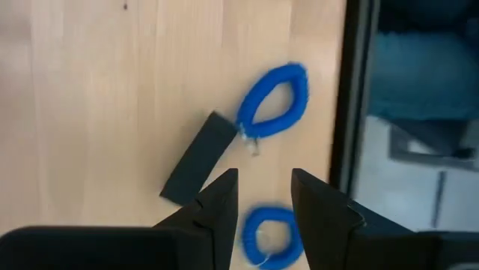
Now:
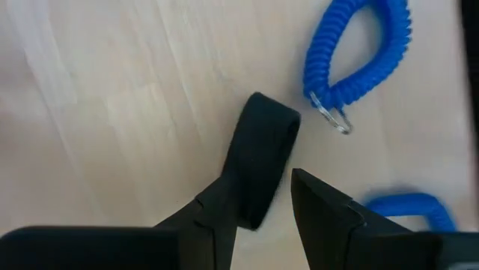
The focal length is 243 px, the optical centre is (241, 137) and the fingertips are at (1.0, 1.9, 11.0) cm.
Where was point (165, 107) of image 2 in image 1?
[135, 98]
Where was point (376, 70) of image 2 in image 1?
[283, 121]
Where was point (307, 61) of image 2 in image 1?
[243, 103]
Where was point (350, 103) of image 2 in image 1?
[262, 137]
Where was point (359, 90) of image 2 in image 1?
[270, 130]
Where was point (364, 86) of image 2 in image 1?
[274, 128]
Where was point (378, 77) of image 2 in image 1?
[283, 126]
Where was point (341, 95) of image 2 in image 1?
[258, 130]
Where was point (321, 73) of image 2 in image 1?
[250, 113]
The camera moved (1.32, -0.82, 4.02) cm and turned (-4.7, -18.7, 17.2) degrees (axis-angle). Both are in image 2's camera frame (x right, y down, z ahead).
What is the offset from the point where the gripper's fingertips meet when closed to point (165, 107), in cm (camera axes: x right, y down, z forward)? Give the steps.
Same point in image 1: (135, 98)
Lens distortion: small
Corrected for the turn = (135, 98) rotated by (4.7, 18.7, -17.2) degrees = (210, 101)
Shift in x = 210 − 165 = 45 px
Pixels from centre = 210 − 241 = -31 px
Depth = (focal length × move right − pixels from centre × move ahead) ÷ shift = (243 × 1.32 − (-31) × 4.02) ÷ 45 = (320.76 − (-124.62)) ÷ 45 = 445.38 ÷ 45 = 9.9 cm
Right of the camera = (x − centre x) × depth ÷ focal length = (165 − 241) × 9.9 ÷ 243 = -3.1 cm
Down from the camera = (y − centre y) × depth ÷ focal length = (107 − 137) × 9.9 ÷ 243 = -1.2 cm
From the fingertips = (right, down, depth) − fingertips = (-3.1, -1.2, 9.9) − (1.0, 1.9, 11.0) = (-4.1, -3.1, -1.1) cm
Between the fingers? no
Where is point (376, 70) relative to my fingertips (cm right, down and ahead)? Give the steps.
Same point in image 1: (283, 121)
Lens distortion: small, but the point shifts too little to triangulate reliably
Estimated depth ≈ 9.8 cm
Right of the camera = (x − centre x) × depth ÷ focal length = (376 − 241) × 9.8 ÷ 243 = 5.4 cm
Down from the camera = (y − centre y) × depth ÷ focal length = (70 − 137) × 9.8 ÷ 243 = -2.7 cm
From the fingertips = (right, down, depth) − fingertips = (5.4, -2.7, 9.8) − (1.0, 1.9, 11.0) = (4.4, -4.6, -1.2) cm
Between the fingers? no
